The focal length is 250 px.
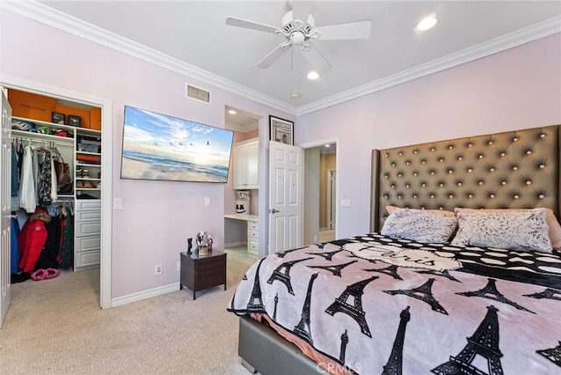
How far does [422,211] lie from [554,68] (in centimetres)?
170

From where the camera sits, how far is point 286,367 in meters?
1.37

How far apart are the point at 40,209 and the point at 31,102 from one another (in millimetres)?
1534

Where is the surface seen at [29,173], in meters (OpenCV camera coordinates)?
(-3.30, -0.18, 3.25)

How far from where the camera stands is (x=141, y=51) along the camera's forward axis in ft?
8.87

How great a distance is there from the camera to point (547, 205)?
2189 mm

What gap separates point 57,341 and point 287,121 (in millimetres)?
3926

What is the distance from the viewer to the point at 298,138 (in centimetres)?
458

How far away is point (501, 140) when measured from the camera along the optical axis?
245 cm

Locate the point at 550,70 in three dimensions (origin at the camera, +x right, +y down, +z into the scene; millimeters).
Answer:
(2471, -1065, 2257)

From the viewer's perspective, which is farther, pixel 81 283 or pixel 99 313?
pixel 81 283

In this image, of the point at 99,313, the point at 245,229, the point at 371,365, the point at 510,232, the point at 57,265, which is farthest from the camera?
the point at 245,229

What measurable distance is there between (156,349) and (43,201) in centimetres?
313

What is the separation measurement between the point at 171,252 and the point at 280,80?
2.66 metres

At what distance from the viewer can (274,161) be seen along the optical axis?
13.3ft

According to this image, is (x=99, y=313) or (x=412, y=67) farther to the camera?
(x=412, y=67)

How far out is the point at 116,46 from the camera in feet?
8.44

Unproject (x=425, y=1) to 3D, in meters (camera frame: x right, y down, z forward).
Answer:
(1.17, -1.50, 2.00)

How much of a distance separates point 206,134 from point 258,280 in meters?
2.18

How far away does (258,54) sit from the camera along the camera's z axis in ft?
9.16

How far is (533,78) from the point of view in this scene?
7.67 feet

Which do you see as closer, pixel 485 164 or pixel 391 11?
pixel 391 11

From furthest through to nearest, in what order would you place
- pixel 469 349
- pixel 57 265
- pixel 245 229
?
pixel 245 229 > pixel 57 265 > pixel 469 349
